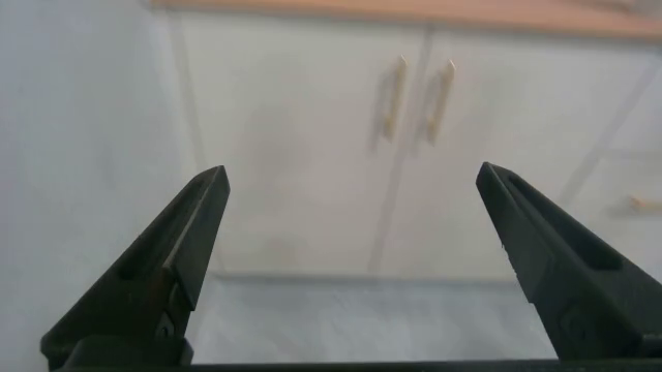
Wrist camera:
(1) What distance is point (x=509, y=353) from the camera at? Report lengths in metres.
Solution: The camera is 0.916 m from point (x=509, y=353).
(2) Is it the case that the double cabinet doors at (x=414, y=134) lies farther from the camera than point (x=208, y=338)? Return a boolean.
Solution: False
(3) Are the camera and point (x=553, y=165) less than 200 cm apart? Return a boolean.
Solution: True
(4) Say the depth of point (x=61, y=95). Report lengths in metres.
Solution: I'd say 0.405 m.
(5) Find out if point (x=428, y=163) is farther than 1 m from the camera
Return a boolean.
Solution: False
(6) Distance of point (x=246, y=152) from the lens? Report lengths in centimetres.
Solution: Around 67.0 cm.
